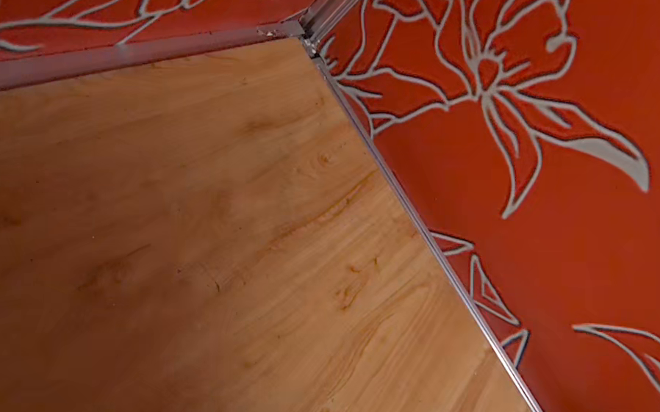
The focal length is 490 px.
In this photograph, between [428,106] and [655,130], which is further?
[428,106]

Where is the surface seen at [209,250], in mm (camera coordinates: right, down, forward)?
(-101, 34, 426)

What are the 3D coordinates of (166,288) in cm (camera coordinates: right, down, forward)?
(-12.5, 5.8, 38.7)

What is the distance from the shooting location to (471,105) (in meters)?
0.636

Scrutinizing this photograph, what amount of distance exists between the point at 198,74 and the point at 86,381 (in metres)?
0.288

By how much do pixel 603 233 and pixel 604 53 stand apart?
0.201 metres

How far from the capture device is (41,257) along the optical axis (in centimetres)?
33.8

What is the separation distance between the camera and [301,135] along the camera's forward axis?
22.34 inches

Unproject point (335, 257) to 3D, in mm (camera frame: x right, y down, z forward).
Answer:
(7, 48, 521)

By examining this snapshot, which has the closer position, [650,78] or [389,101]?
[650,78]

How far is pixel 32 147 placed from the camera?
0.361 metres

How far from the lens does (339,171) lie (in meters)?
0.583

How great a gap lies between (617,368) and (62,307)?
2.116ft

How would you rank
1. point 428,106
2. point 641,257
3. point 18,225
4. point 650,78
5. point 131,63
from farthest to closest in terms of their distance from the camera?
point 428,106 > point 641,257 > point 650,78 > point 131,63 > point 18,225

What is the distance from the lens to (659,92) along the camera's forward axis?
1.697 feet

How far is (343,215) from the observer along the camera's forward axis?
1.828 feet

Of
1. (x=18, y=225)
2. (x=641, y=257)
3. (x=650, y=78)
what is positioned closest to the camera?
(x=18, y=225)

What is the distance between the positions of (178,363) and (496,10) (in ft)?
1.631

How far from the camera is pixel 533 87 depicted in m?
0.586

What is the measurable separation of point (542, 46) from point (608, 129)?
4.58 inches

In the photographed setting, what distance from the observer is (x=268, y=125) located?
53.6 cm

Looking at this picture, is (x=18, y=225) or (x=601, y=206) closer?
(x=18, y=225)

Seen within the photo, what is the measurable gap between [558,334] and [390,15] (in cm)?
46.4
